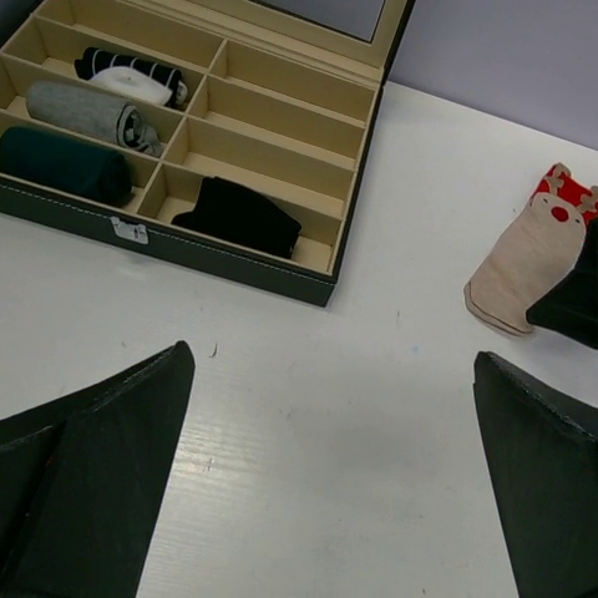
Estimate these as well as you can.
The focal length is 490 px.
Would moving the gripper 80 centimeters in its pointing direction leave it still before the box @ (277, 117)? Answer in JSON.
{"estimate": false}
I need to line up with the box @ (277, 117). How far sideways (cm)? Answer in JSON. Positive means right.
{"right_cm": -7.5}
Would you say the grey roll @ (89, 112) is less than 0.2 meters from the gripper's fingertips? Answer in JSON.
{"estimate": false}
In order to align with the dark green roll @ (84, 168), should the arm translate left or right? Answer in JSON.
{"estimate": "left"}
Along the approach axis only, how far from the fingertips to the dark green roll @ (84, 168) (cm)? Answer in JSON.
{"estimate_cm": 23.9}
